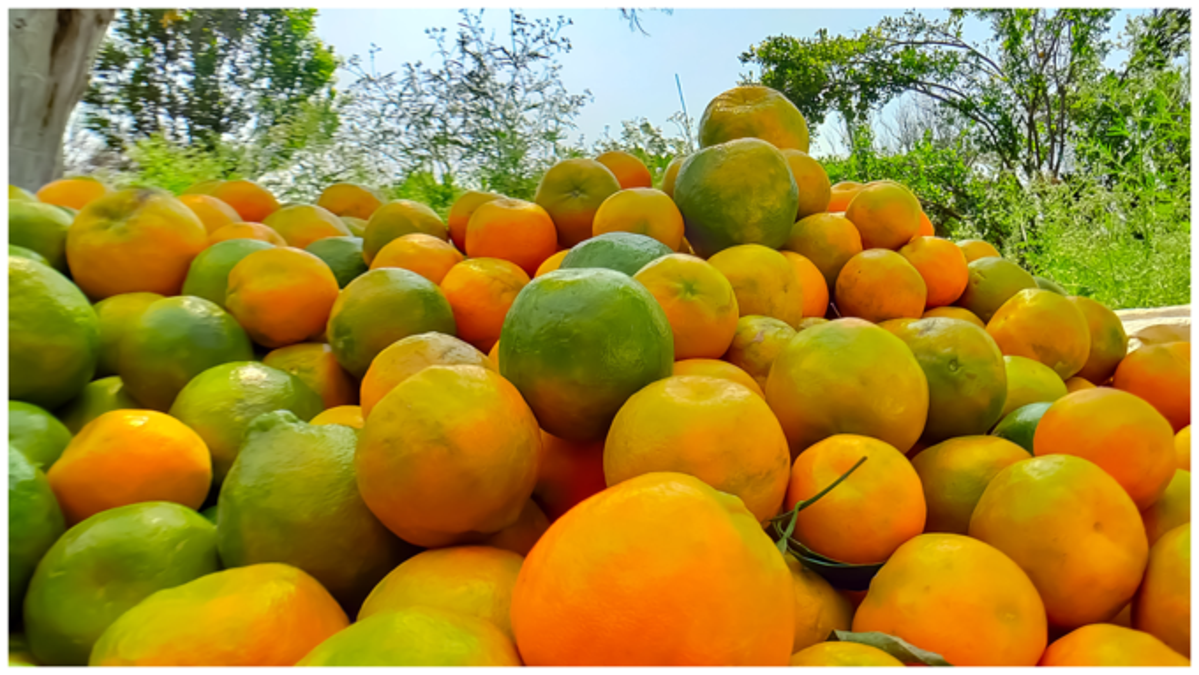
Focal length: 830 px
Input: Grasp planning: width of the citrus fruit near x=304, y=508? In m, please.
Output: Approximately 0.068 m.
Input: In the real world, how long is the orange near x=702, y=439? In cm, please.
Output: around 6.6 cm
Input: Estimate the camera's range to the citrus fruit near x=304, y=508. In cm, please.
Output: Its depth is about 31.3 cm.
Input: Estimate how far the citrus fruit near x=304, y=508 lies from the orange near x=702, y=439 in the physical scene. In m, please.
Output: Roughly 0.153 m in a straight line.
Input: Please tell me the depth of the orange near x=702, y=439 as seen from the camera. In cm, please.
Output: 30.0 cm or so.
